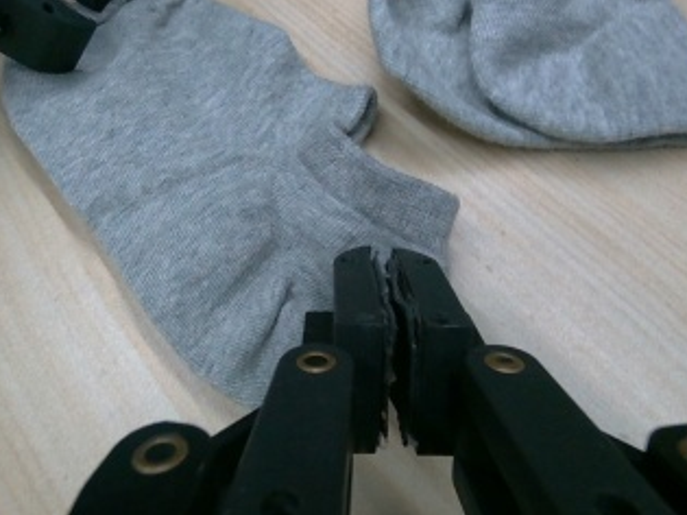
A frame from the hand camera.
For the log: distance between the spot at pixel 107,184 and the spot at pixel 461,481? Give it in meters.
0.100 meters
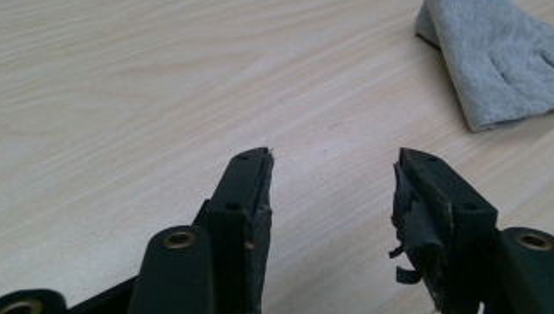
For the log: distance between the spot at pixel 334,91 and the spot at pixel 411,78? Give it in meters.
0.042 meters
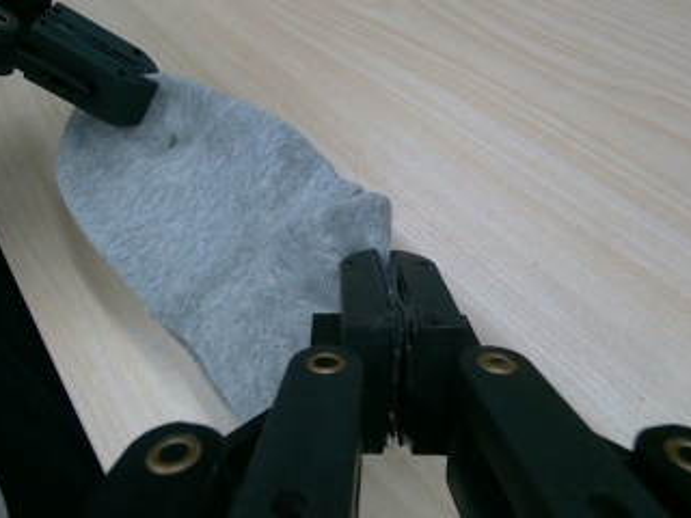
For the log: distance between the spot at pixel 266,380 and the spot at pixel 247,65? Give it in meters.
0.191 meters
